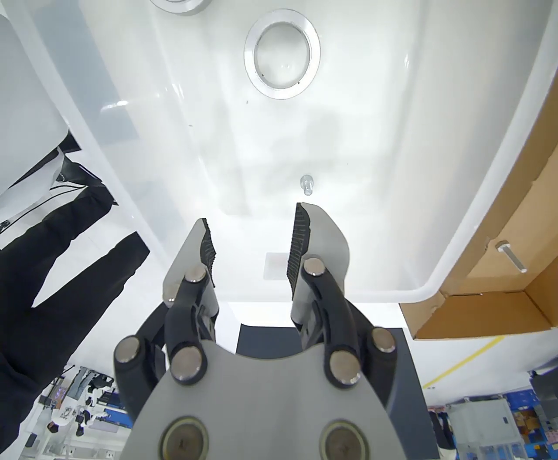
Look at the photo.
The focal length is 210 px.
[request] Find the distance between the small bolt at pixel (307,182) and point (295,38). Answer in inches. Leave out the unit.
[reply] 4
